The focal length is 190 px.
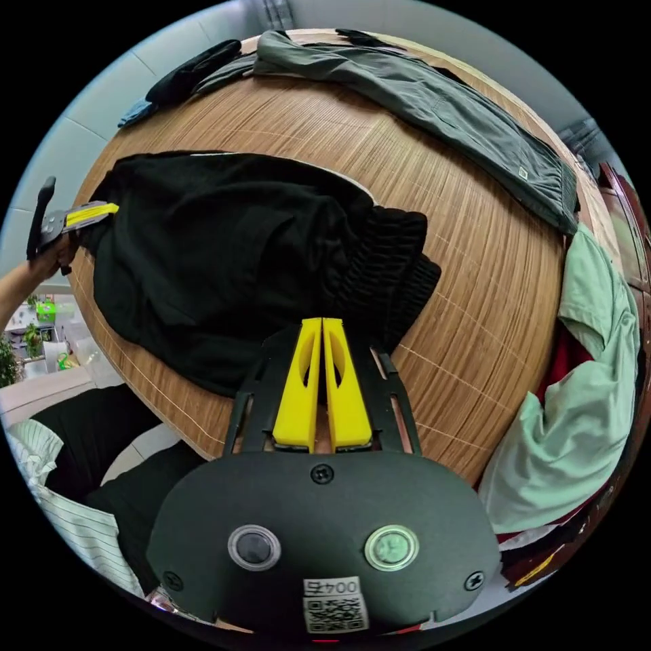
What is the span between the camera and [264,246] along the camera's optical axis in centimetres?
15.3

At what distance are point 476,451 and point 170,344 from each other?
42.1cm

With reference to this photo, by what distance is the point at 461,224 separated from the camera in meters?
0.170

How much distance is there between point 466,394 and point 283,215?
0.912ft

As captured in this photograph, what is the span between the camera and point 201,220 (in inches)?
6.41

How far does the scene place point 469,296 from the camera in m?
0.174

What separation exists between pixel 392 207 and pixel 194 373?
0.279 metres

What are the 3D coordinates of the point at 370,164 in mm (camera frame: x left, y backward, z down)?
(-53, -168, -194)

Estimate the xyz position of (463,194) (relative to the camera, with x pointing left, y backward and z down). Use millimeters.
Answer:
(-177, -166, -173)

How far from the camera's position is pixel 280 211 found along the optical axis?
0.509ft

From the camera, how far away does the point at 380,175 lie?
0.169 meters

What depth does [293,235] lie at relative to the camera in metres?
0.152

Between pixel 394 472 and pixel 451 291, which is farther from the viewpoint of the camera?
pixel 451 291

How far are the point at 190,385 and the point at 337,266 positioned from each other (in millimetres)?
210

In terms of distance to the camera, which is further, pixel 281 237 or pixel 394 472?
pixel 281 237

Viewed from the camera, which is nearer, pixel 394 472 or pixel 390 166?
pixel 394 472

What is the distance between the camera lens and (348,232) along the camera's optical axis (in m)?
0.155

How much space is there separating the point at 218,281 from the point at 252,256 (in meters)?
0.043

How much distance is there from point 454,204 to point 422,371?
0.204m

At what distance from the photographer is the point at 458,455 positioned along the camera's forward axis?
18.5 cm

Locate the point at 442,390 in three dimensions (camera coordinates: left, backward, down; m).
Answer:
(-0.131, -0.182, 0.069)
